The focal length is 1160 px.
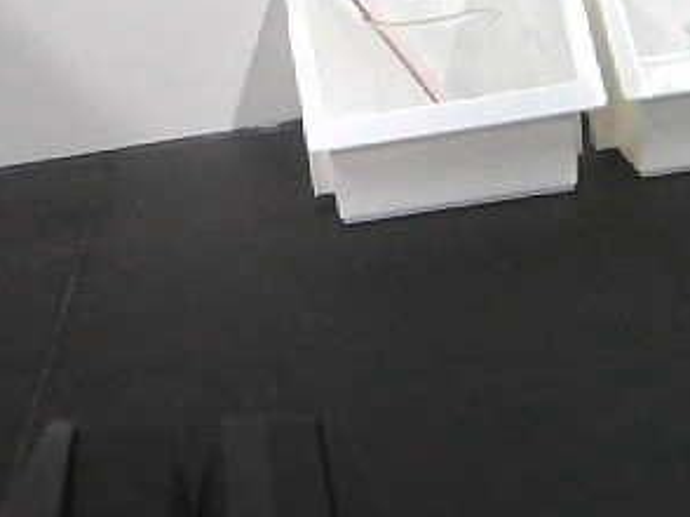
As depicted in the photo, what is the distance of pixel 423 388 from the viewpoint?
1.605ft

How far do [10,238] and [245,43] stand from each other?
0.743 feet

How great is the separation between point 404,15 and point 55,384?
1.291 feet

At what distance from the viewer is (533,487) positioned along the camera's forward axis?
421 mm

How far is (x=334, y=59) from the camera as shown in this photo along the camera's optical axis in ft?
2.224

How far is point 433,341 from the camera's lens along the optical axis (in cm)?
52.4

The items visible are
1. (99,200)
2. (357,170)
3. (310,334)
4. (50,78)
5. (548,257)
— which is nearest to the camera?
(310,334)

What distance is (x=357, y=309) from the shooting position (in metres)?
0.561

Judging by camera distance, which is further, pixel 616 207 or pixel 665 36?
pixel 665 36

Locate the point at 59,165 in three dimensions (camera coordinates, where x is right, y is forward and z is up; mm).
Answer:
(-205, 819, 67)

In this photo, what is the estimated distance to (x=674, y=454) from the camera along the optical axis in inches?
17.00

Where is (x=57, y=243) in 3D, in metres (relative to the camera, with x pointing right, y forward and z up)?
(-0.174, 0.688, 0.009)

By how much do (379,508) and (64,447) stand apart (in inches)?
12.76

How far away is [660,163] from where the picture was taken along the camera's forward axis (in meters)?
0.648

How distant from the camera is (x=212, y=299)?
59.0 cm

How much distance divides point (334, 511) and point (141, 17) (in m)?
0.739

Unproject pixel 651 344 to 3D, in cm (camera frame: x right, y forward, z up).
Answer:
(12.4, 50.0, -3.5)

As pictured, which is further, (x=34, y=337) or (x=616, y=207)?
(x=616, y=207)

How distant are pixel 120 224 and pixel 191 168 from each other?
0.291 feet

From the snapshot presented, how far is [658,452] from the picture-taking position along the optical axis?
43.3 cm

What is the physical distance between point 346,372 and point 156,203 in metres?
0.259

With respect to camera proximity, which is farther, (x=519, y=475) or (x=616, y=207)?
(x=616, y=207)

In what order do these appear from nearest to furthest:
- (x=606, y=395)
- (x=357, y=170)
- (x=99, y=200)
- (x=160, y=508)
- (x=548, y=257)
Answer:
(x=160, y=508) < (x=606, y=395) < (x=548, y=257) < (x=357, y=170) < (x=99, y=200)
